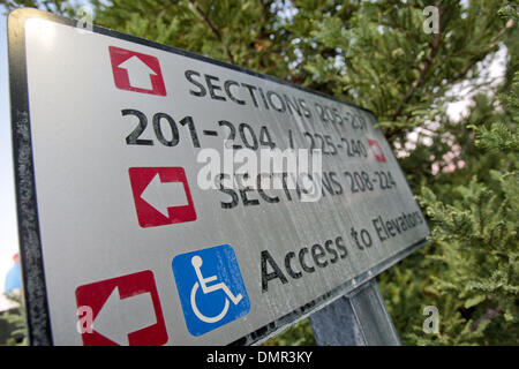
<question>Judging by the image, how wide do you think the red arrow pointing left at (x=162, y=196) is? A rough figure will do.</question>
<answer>0.13m</answer>
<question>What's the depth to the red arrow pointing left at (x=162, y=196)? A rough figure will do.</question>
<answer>0.67m</answer>
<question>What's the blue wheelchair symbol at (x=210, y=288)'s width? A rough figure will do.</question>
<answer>0.15m</answer>
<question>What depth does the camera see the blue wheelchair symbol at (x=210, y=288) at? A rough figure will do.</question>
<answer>0.66m</answer>
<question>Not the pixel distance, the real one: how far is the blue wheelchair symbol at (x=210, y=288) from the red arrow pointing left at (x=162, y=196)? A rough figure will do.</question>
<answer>0.20m</answer>
